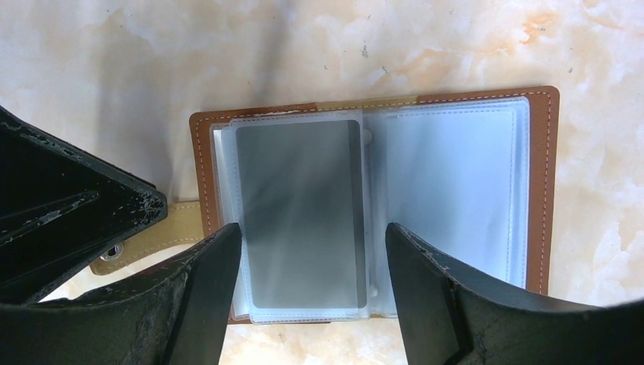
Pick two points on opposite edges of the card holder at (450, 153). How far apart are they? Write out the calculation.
Actual size ≈ 16.2 cm
Opposite edges: (204, 221), (550, 195)
Size in the image = √((550 - 204)² + (221 - 195)²) = 347 px
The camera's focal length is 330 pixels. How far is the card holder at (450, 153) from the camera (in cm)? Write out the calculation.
Depth = focal length · actual size / size in the image = 330 · 16.2 / 347 = 15.4 cm
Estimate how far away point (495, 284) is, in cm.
8.2
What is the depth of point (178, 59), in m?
0.149
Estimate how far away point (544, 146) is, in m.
0.143
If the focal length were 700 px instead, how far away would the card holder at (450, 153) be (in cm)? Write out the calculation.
Depth = focal length · actual size / size in the image = 700 · 16.2 / 347 = 32.7 cm
